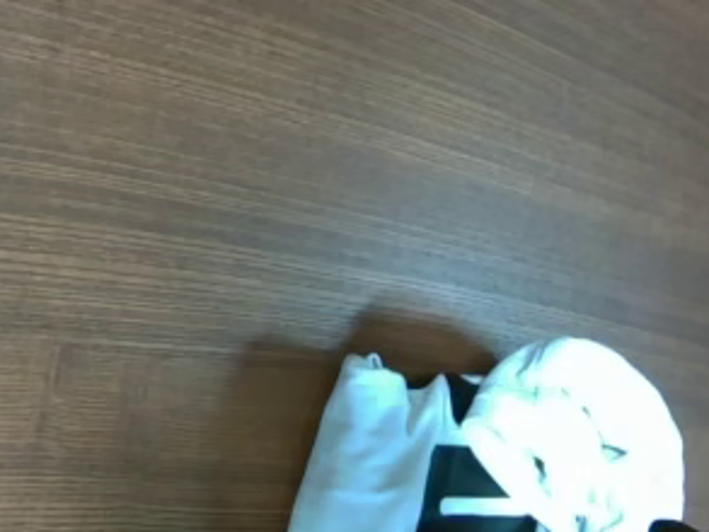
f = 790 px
The z-distance from the camera to point (122, 417) is 30 cm.
From point (359, 37) to point (485, 100) it is 8 cm.
The depth of point (359, 37) is 36 cm.
From the viewpoint, point (485, 100) is farther than point (296, 480) by approximately 5 cm.
The estimated distance from point (540, 259) to point (424, 332) is 8 cm.
The z-distance from the camera to point (540, 259) is 43 cm.
The distance between the lens and point (424, 332) is 38 cm.
The camera sees point (695, 170) at a depth of 49 cm.
